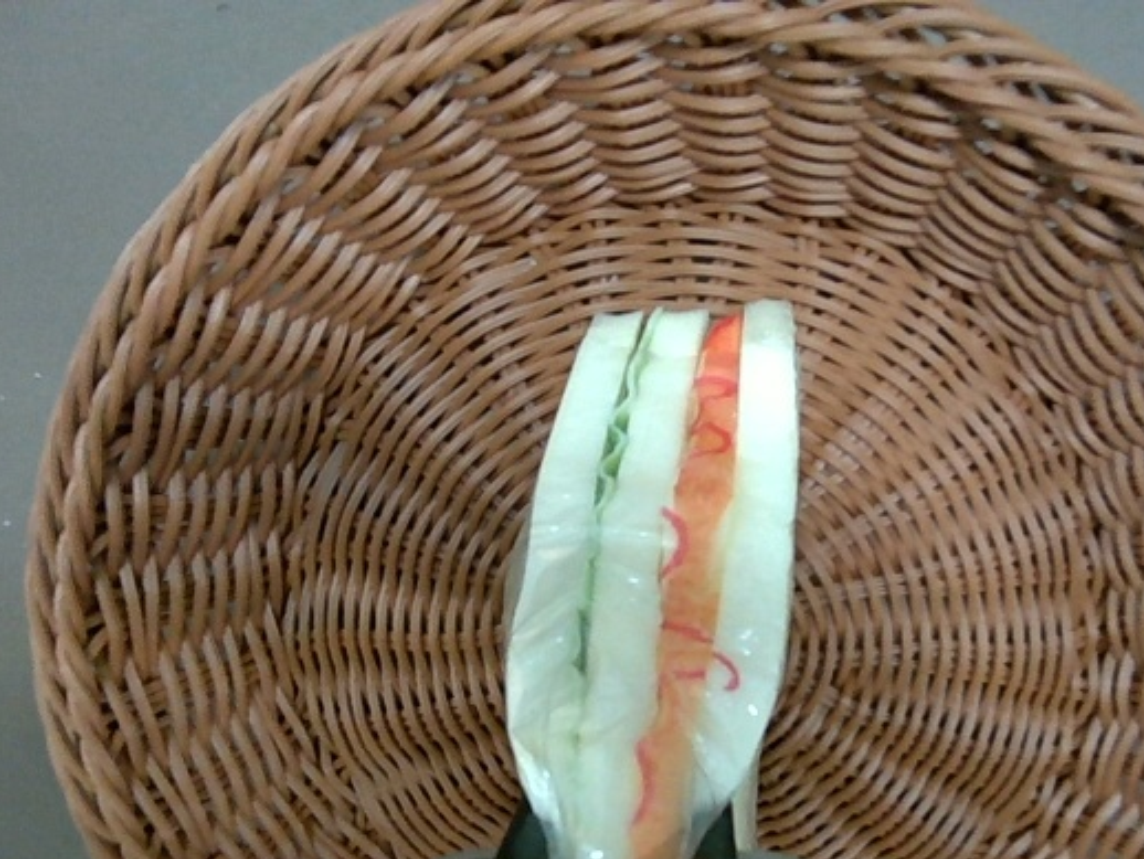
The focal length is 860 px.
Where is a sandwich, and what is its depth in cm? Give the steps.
Position in the image: (659, 641)
Edges: (507, 670), (778, 688)
Size in pixels = √((778 - 507)² + (688 - 670)²) = 272 px
Actual size ≈ 4.5 cm
Depth = focal length × actual size / size in pixels = 860 × 4.5 / 272 = 14.2 cm
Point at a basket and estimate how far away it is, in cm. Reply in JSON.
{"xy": [1045, 531], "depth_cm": 22.0}
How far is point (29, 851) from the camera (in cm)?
26.3
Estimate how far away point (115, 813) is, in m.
0.198
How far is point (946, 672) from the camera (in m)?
0.227
